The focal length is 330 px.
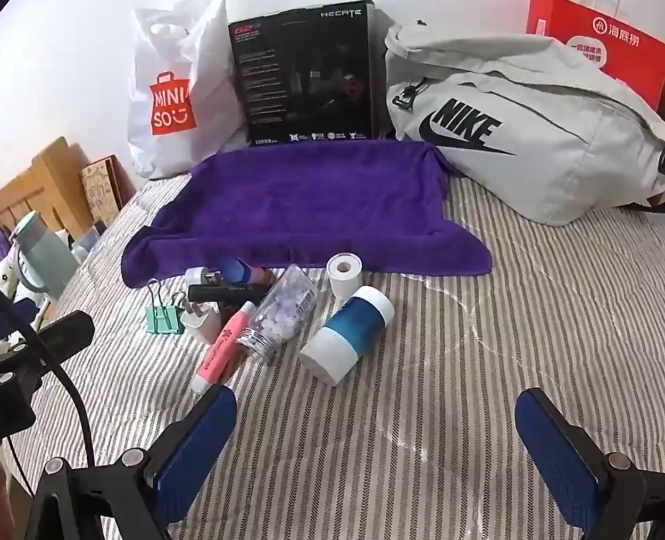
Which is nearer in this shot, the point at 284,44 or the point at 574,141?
the point at 574,141

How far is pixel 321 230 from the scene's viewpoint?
35.0 cm

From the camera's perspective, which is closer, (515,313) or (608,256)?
(515,313)

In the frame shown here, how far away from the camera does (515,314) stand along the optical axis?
24.8cm

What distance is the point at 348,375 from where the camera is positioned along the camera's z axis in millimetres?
236

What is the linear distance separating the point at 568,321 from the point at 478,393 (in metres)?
0.116

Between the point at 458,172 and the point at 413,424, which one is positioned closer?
the point at 413,424

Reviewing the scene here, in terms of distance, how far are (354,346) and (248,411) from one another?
9.5 centimetres

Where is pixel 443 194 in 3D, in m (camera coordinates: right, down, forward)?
(0.126, -0.089, 0.356)

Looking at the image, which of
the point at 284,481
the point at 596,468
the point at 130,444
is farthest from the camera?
the point at 130,444

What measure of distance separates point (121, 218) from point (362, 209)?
0.416 m

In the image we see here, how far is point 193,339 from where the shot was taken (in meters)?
0.284

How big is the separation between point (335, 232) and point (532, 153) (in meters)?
0.228

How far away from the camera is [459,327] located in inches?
9.85

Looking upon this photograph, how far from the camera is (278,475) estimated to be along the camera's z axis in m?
0.188

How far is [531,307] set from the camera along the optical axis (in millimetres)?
250

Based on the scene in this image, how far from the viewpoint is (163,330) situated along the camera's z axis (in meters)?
0.290

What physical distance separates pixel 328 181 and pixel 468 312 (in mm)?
254

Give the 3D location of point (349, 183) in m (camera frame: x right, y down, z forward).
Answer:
(0.020, -0.110, 0.408)

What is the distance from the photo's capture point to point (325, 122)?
0.481 m

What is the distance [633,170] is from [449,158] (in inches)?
9.06

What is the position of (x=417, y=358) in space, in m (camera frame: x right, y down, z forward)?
(0.064, 0.067, 0.238)

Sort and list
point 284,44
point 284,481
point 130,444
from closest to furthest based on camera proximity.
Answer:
point 284,481 → point 130,444 → point 284,44
